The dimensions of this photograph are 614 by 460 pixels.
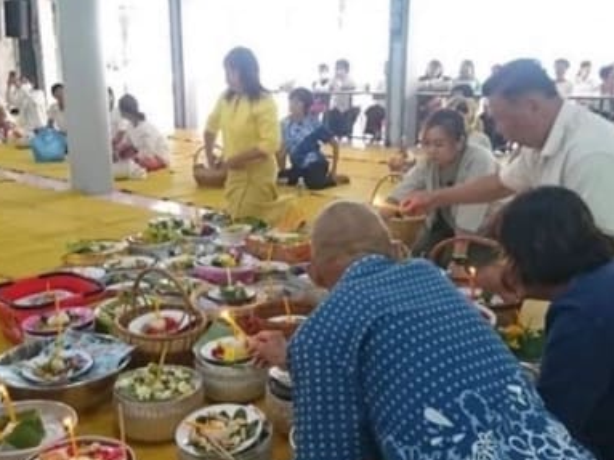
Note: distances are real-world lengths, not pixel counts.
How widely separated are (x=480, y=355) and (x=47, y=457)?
3.73 feet

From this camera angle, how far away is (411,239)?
362 cm

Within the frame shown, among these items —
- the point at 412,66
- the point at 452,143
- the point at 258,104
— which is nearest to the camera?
the point at 452,143

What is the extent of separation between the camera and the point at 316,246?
1.35m

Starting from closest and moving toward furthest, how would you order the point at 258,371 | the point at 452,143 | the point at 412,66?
the point at 258,371
the point at 452,143
the point at 412,66

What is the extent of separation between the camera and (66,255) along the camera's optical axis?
3.59 m

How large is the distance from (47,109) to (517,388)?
34.1 ft

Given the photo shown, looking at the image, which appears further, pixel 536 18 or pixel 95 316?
pixel 536 18

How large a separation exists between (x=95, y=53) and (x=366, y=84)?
25.7 ft

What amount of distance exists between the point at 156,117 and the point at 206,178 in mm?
7259

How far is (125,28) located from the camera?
527 inches

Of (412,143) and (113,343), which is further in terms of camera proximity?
(412,143)

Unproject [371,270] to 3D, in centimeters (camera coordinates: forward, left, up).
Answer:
(122, -11, -7)

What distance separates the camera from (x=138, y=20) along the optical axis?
12.8 meters

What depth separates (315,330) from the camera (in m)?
1.18

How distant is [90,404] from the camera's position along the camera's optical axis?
224cm

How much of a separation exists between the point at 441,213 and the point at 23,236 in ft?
9.17

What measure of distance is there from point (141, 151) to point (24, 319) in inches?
185

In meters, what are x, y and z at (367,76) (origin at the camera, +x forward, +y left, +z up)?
(14.95, -1.29, 3.29)

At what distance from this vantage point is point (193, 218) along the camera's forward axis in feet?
14.4

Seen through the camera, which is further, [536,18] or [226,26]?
[226,26]

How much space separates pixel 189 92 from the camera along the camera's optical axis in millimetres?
11376

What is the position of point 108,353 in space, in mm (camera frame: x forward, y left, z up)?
(2355, 677, -419)
